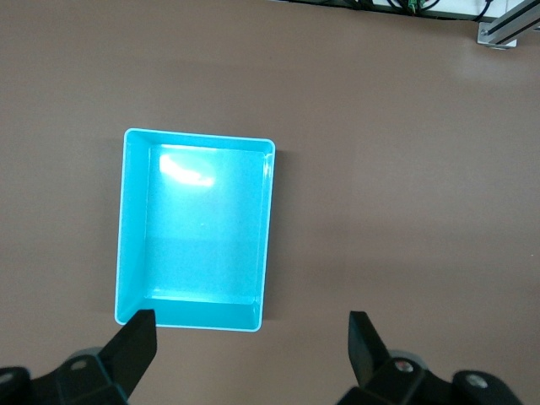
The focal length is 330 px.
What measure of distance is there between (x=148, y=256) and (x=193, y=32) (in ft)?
1.42

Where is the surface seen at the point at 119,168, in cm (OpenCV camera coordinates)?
(-29.0, -7.1, 61.5)

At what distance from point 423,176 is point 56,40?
0.74 meters

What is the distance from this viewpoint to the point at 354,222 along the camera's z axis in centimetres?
65.0

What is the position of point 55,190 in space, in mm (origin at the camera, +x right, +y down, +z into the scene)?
(-408, -30, 609)

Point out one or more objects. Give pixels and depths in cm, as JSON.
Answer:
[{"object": "blue bin", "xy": [133, 219], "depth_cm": 56.9}]

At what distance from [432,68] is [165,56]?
519mm

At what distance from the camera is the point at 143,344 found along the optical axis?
13.8 cm

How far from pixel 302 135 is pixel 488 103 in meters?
0.39

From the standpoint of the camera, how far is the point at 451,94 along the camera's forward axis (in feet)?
2.13

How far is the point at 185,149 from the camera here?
2.038 feet

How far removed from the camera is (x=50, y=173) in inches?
23.89

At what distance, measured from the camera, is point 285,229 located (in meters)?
0.64

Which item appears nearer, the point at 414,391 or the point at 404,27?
the point at 414,391

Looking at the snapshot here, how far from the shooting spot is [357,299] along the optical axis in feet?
2.16

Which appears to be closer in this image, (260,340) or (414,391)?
(414,391)

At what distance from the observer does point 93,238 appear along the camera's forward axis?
2.029ft

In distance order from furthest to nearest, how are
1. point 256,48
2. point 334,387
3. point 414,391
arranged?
point 334,387 > point 256,48 > point 414,391
